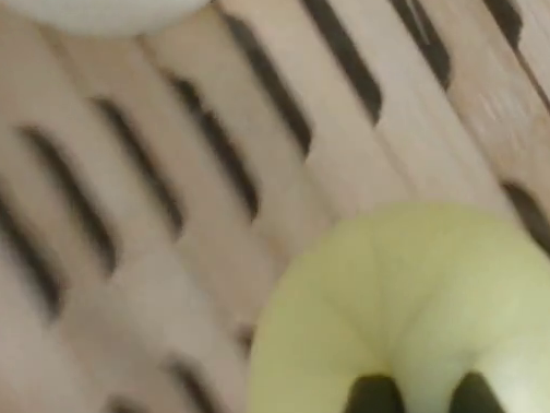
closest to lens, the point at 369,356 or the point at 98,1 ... The point at 369,356
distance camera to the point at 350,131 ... 17.6 centimeters
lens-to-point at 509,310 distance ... 11.5 centimeters
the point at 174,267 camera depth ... 18.3 centimeters
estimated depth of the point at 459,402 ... 10.4 centimeters
